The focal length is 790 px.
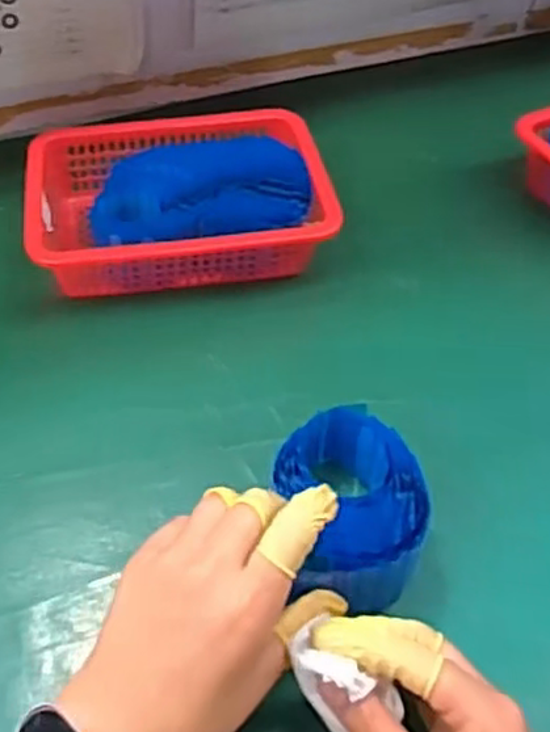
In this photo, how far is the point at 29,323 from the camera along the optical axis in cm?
58.7

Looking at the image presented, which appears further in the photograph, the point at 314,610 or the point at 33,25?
the point at 33,25

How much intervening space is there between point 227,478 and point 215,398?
6.1cm

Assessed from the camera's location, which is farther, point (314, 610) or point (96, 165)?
point (96, 165)

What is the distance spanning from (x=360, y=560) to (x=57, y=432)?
0.721 feet

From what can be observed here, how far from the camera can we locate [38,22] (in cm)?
61.3

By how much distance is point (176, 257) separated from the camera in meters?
0.561

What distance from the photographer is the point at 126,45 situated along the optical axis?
65.0 centimetres

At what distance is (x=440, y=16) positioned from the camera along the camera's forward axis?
785 millimetres

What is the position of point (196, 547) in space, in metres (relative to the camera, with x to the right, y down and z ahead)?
(-0.037, 0.077, 0.371)

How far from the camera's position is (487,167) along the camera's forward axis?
711 mm

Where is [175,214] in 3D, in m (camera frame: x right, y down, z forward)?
(-0.074, -0.112, 0.567)

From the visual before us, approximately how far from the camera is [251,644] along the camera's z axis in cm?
35.5

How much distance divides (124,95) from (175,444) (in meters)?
0.368

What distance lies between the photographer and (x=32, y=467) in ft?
1.663

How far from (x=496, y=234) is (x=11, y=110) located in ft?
1.436

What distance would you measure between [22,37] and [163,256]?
0.250 metres

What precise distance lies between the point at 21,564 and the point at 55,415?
0.370ft

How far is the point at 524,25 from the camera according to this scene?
2.804ft

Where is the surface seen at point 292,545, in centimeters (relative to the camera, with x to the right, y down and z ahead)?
(0.5, 7.2, 35.9)
